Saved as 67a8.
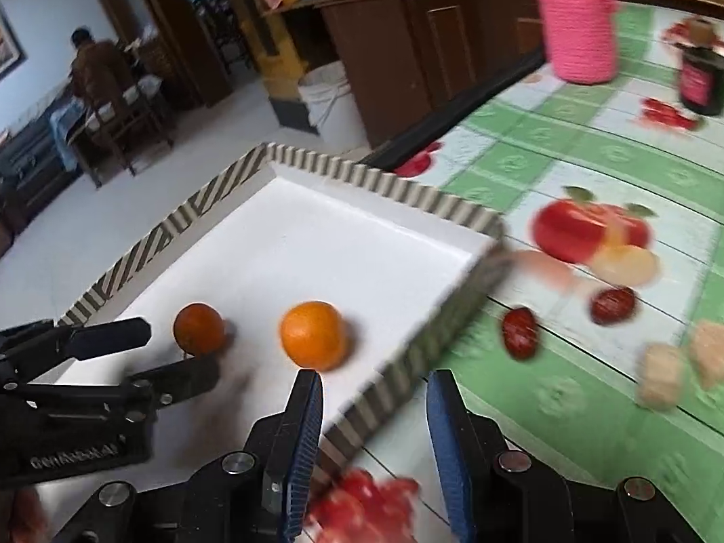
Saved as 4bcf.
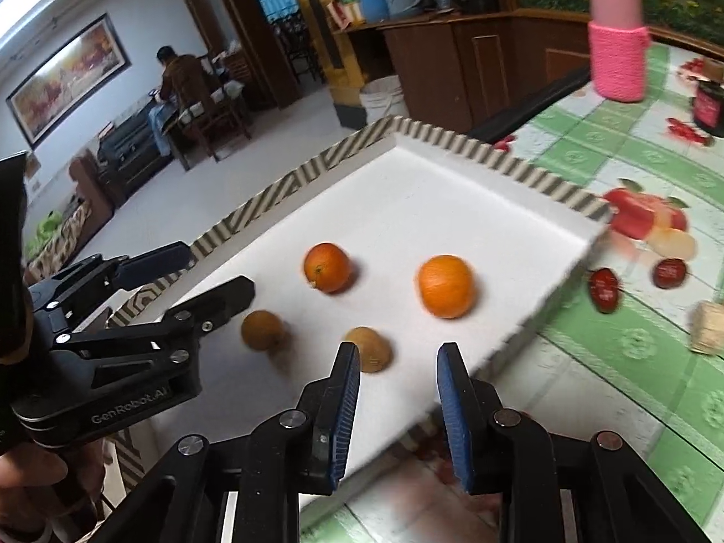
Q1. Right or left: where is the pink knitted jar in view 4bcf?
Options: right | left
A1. right

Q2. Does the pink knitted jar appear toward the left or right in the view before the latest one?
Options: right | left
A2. right

